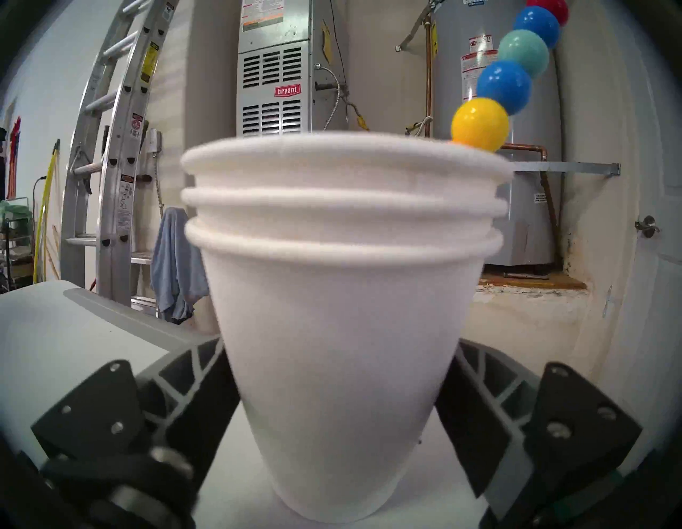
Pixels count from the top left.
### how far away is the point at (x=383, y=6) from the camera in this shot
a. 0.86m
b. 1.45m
b

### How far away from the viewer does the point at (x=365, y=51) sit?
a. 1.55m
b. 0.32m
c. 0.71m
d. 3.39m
a

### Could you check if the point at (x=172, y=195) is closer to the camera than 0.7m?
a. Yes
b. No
b

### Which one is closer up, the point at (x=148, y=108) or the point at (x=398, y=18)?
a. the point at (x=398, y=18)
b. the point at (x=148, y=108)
b

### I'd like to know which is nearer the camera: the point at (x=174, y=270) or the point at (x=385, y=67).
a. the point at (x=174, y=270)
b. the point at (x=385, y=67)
a

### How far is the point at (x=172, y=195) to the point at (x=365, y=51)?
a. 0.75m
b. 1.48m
b

